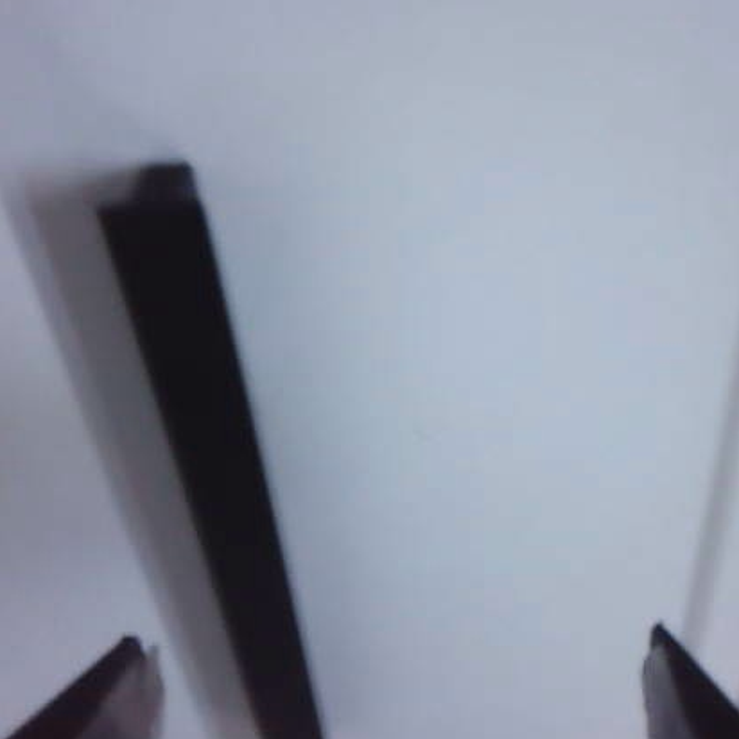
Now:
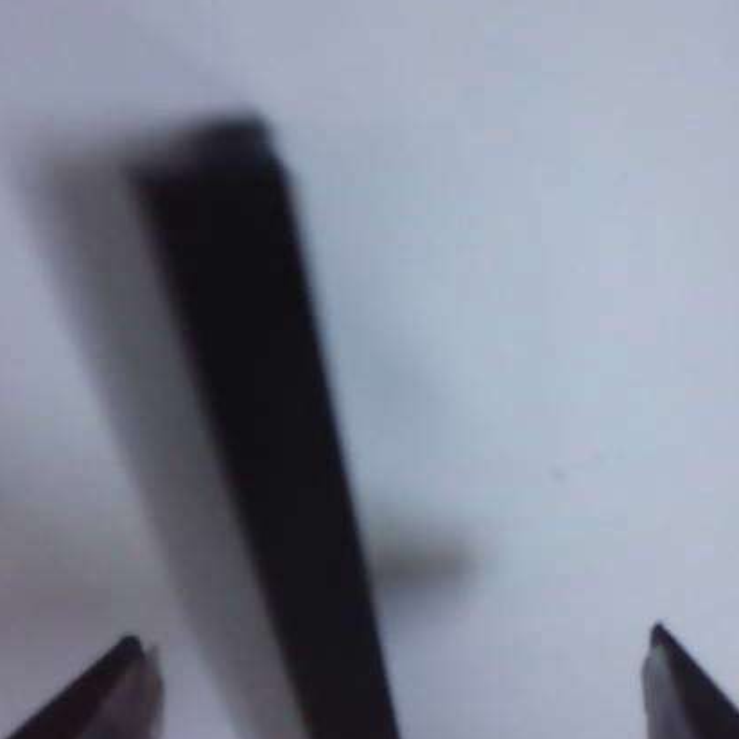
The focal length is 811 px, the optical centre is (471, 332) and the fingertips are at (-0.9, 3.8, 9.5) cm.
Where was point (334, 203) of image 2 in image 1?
[236, 219]
